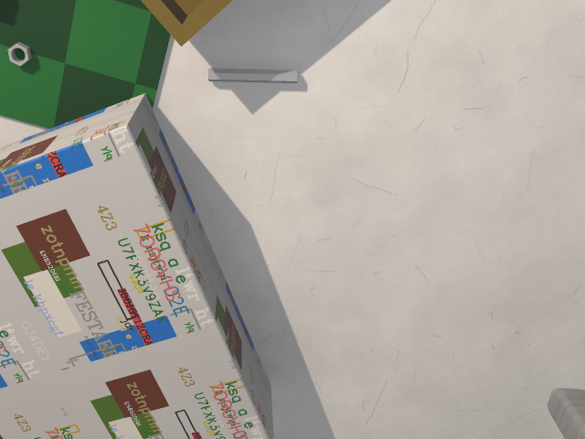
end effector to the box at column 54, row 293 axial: 0.18 m
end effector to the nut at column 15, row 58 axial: 0.24 m
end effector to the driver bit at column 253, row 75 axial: 0.24 m
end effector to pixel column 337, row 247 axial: 0.24 m
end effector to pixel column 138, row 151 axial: 0.18 m
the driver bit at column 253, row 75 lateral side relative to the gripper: right
